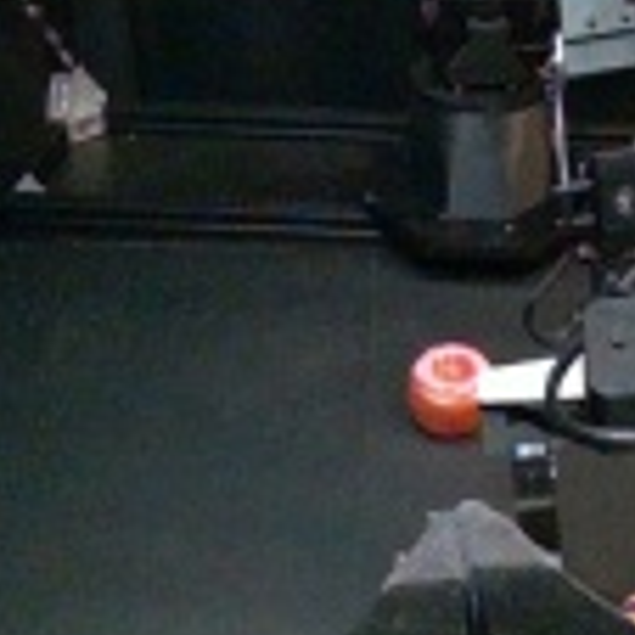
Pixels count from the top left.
So how far away from us is the spot at pixel (283,531) in this picture? A rough figure will do.
Answer:
59 cm
Camera distance of the spot at pixel (413,283)? A rough figure will do.
Answer:
79 cm
Guess how far the spot at pixel (250,115) is from the lens. A rough figure will do.
Answer:
105 cm
